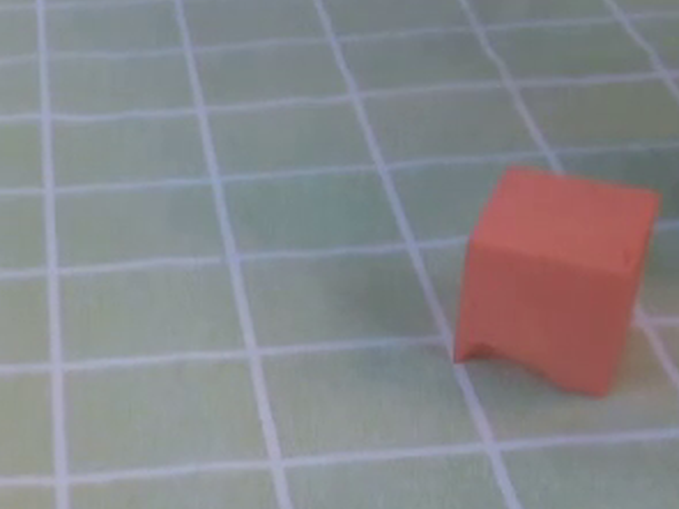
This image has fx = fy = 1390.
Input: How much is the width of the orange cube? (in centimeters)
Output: To grasp the orange cube, the gripper must open about 3.7 cm.
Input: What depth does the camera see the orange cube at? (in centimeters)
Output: The orange cube appears at a camera distance of 30.5 cm.
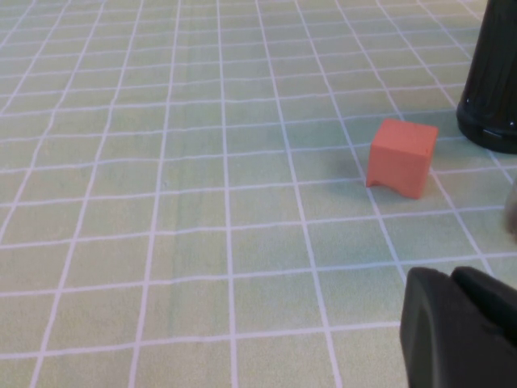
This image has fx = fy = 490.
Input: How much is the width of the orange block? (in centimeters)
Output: To grasp the orange block, the gripper must open about 3.7 cm.
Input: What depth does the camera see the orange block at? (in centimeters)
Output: The orange block appears at a camera distance of 30.5 cm.
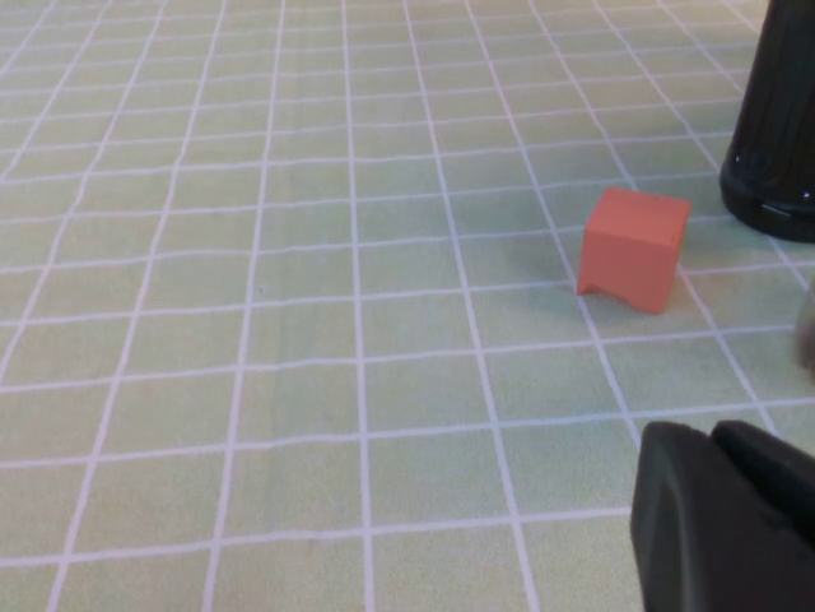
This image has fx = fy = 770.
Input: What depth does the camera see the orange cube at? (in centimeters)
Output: The orange cube appears at a camera distance of 30.5 cm.
